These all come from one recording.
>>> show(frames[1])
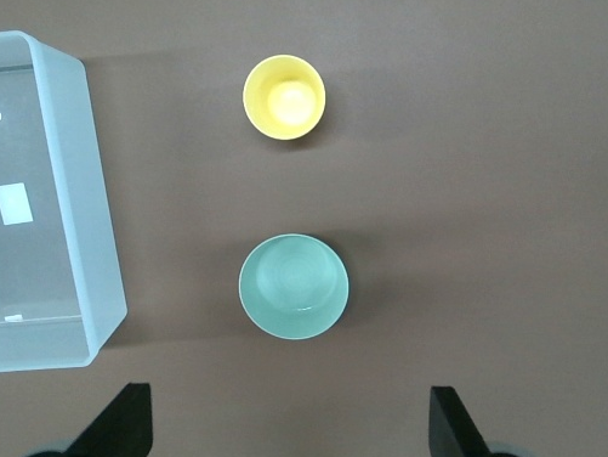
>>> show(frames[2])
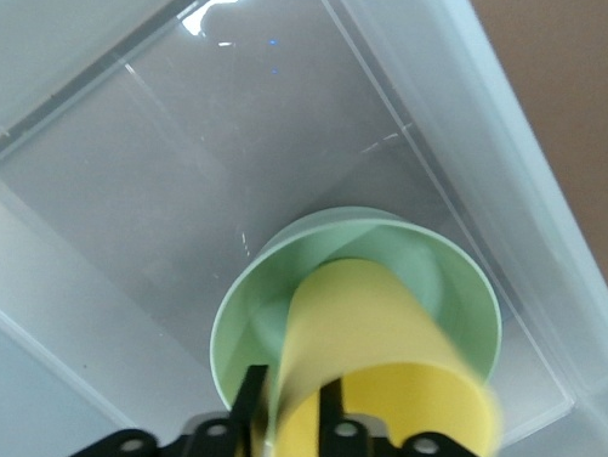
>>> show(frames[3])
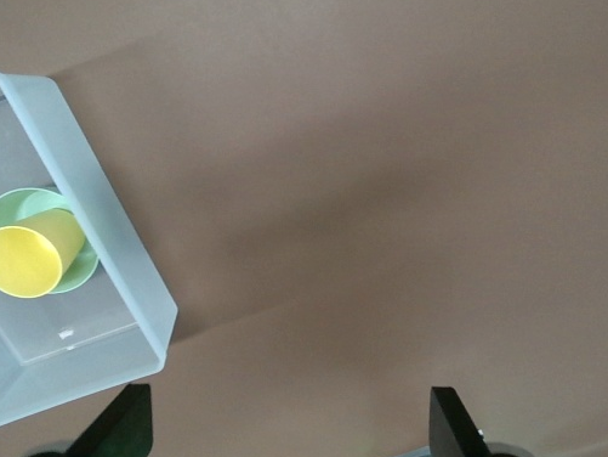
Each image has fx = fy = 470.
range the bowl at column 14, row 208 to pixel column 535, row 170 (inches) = 23.1
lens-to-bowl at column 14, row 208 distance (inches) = 20.8
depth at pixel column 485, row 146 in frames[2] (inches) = 6.1
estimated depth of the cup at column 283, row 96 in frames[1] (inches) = 20.0
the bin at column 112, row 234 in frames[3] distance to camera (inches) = 19.4
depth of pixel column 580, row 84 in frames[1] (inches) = 19.3
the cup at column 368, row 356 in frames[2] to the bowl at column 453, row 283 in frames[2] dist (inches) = 3.4
